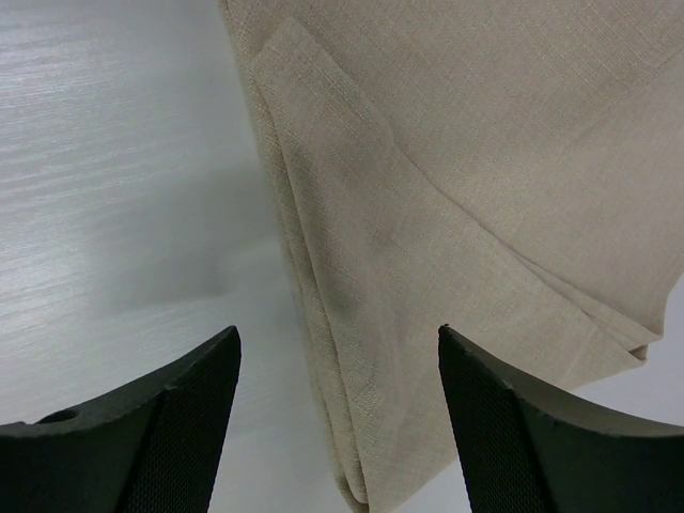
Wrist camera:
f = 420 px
What depth would a depth sensor at the camera report for point [456, 75]?
=> Somewhere near 17.2 cm.
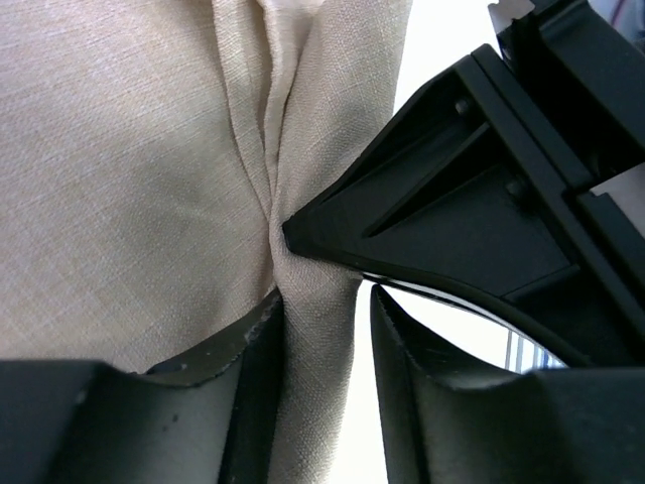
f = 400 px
What depth would a depth sensor at the camera report for point [394, 291]?
=> Somewhere near 19.9 cm.
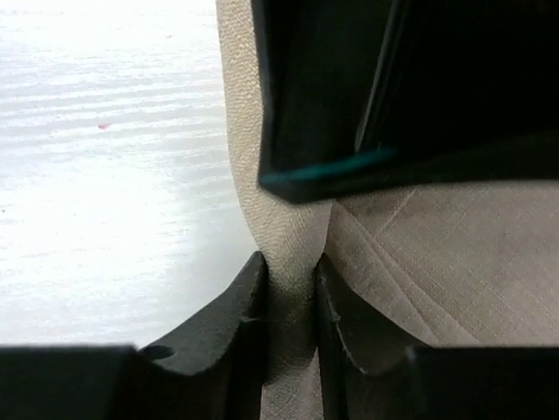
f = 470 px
What depth would a depth sensor at the camera report for point [387, 206]?
=> Somewhere near 15.6 cm.
